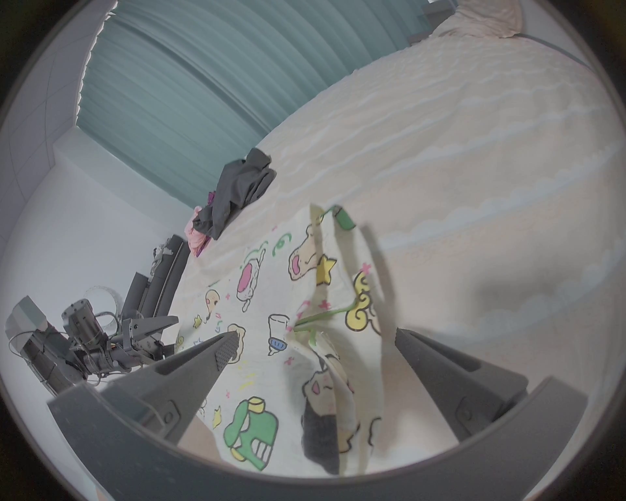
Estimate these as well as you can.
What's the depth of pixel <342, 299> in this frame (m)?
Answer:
The camera is 0.094m from pixel <342, 299>.
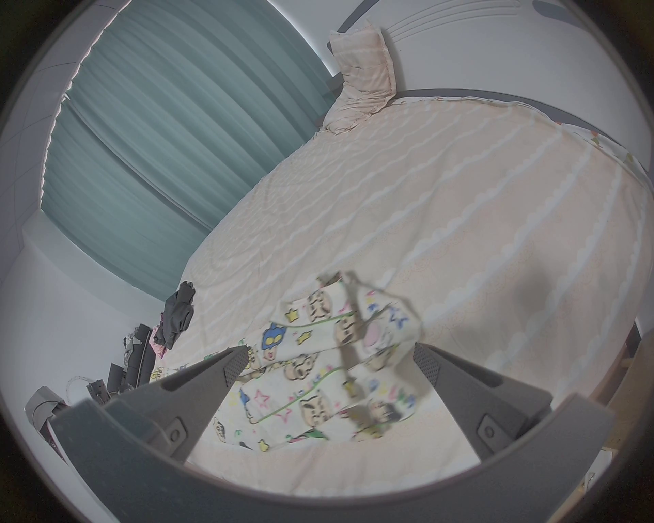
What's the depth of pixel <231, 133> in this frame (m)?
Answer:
The camera is 1.076m from pixel <231, 133>.
